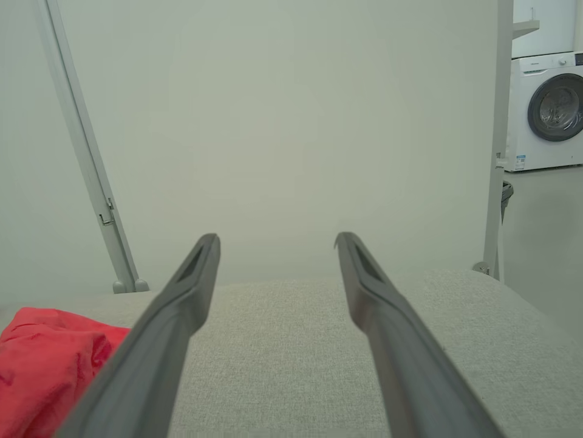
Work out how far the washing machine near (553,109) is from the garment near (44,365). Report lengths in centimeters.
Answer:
307.0 centimeters
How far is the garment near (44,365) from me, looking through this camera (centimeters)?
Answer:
22.9 centimeters
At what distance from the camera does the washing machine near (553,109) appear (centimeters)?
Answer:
226.1 centimeters
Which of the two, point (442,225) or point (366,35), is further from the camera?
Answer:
point (442,225)
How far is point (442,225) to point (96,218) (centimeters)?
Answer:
88.7 centimeters
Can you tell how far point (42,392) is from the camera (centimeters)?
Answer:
21.5 centimeters
